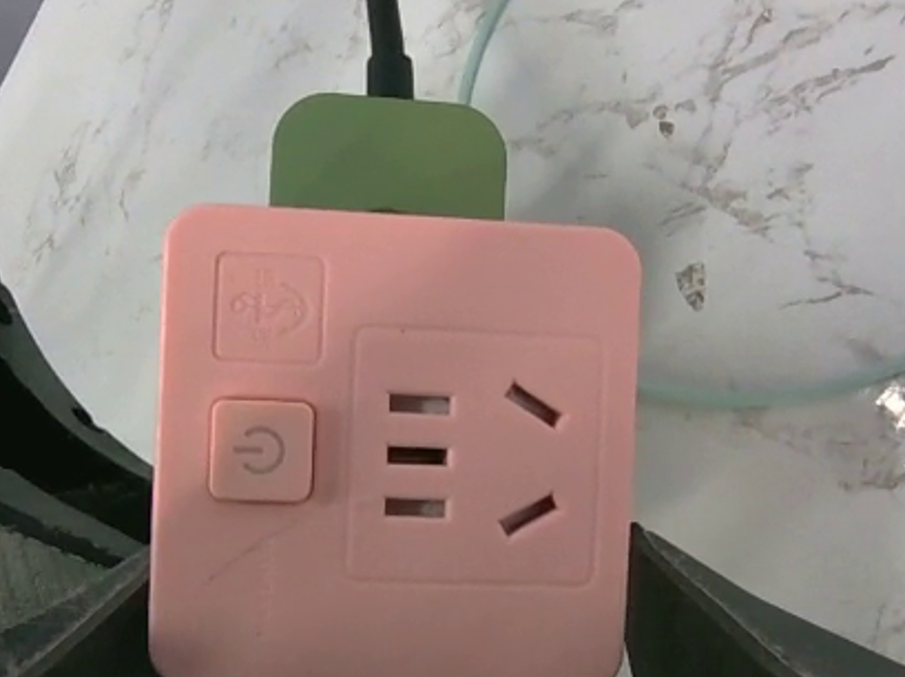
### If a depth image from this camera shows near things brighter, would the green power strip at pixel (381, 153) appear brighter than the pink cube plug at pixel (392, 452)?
No

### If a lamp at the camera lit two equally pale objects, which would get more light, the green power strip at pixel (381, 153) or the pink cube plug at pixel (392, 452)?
The pink cube plug

